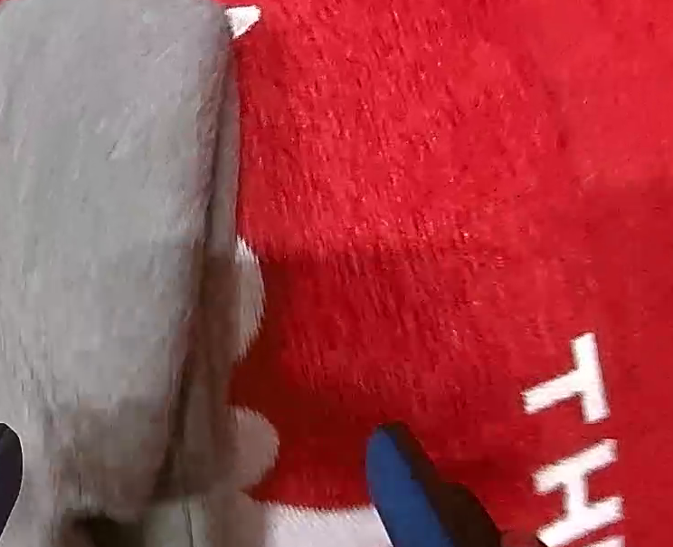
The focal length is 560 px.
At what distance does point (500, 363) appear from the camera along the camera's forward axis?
17.7cm

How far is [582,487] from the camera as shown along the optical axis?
17.1cm

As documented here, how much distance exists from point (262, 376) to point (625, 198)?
0.14 metres

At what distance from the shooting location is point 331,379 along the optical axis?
0.569 feet

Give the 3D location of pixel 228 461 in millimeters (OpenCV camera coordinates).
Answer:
(-32, 59, 167)

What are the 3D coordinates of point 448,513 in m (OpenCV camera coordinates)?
(0.020, 0.039, 0.087)

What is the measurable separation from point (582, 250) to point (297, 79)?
11.7 centimetres

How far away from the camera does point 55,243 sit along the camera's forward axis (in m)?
0.15

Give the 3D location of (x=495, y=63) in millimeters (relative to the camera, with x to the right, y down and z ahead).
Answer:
(63, -76, 193)

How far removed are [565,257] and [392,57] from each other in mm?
93

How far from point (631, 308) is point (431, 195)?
0.277ft

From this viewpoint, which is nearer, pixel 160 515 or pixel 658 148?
pixel 160 515

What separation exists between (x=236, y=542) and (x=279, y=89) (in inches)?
6.14

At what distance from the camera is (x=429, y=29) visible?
0.639ft

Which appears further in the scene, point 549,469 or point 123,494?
point 549,469

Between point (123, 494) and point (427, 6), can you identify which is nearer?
point (123, 494)

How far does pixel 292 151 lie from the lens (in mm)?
188

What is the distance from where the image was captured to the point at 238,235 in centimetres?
18.2

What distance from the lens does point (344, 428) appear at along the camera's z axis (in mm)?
171

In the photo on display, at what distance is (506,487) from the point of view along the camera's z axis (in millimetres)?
170

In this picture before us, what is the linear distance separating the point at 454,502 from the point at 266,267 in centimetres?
10.8
